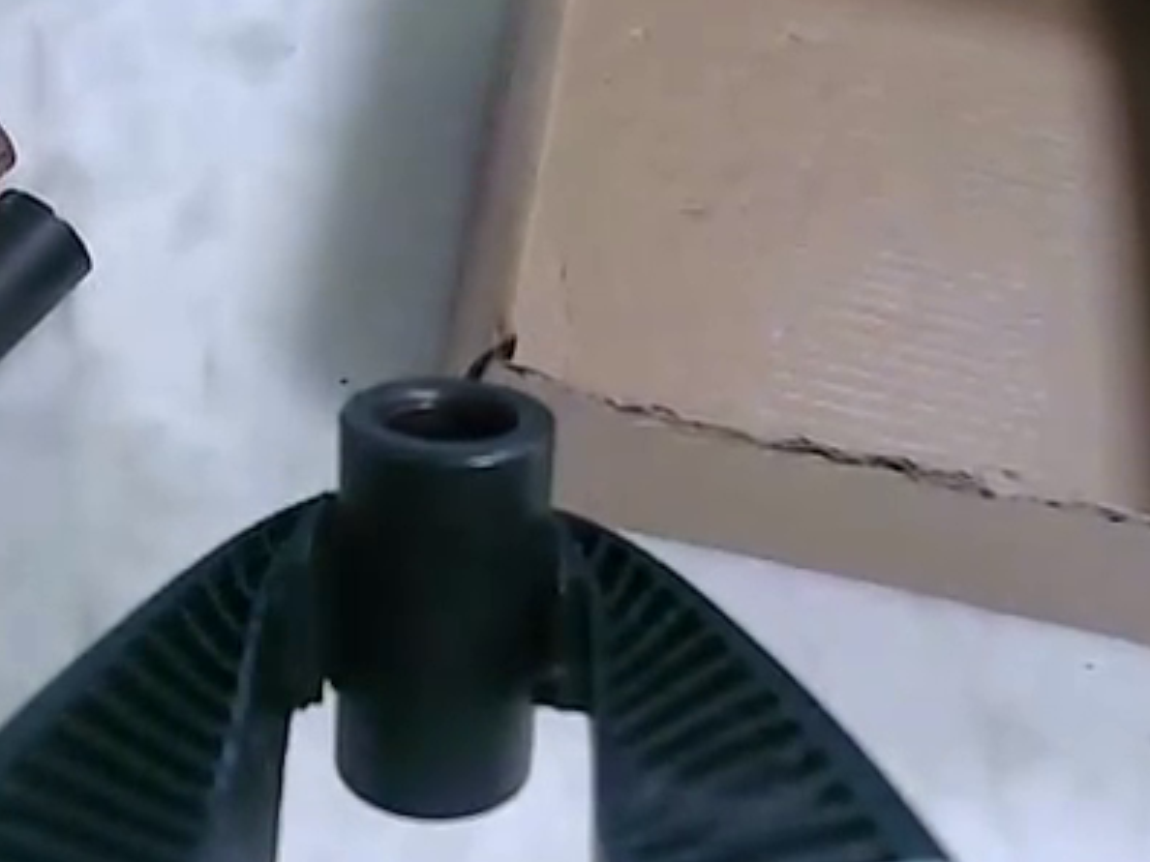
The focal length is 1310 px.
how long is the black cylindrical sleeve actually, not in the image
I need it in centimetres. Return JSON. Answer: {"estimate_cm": 4.3}
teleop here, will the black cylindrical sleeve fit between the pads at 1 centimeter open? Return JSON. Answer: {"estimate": false}
